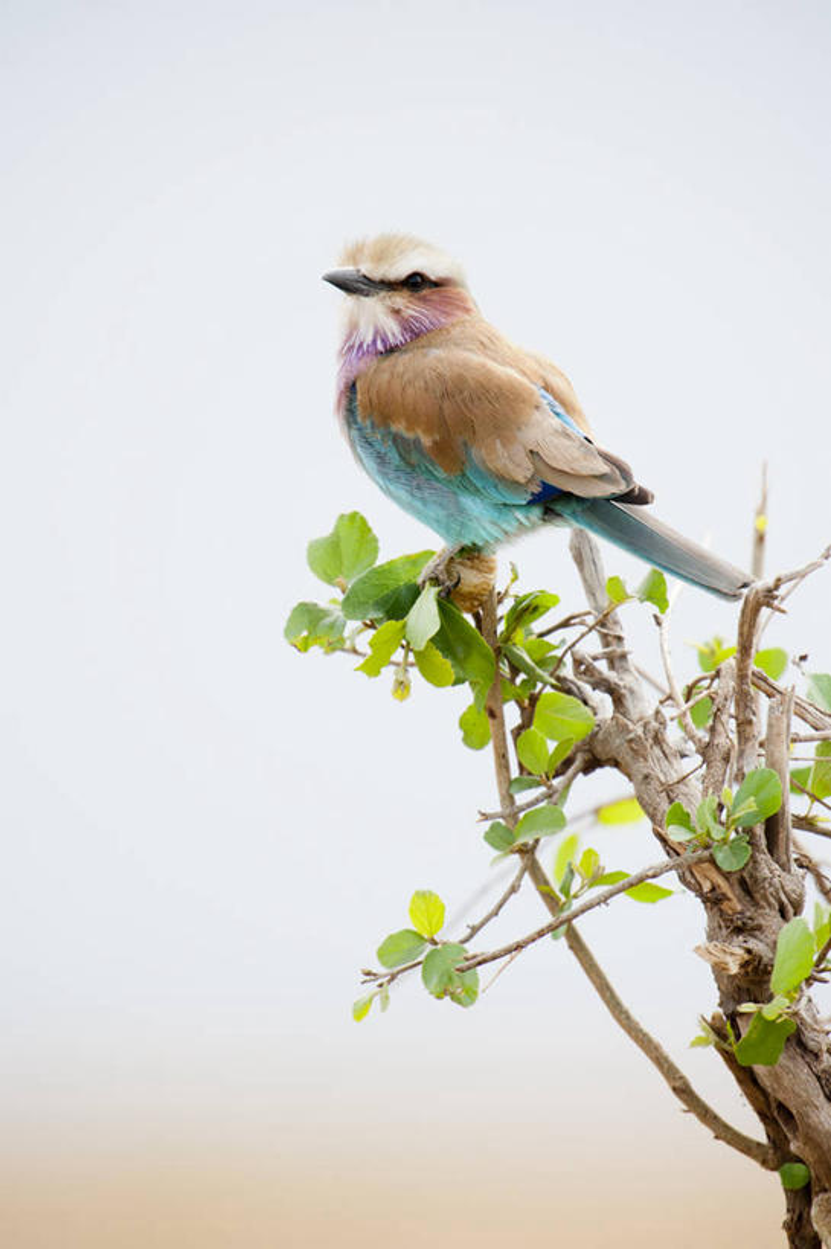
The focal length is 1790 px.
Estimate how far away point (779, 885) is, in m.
0.790
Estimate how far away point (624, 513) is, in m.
0.852
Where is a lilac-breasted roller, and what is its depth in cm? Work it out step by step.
Pixel: (479, 421)
Edges: (324, 275), (738, 595)
Size in pixels = √((738 − 324)² + (595 − 275)²) = 523 px
Real size ≈ 26.5 cm
Distance = focal length × real size / size in pixels = 1790 × 26.5 / 523 = 90.7 cm
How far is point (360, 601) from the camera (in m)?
0.830
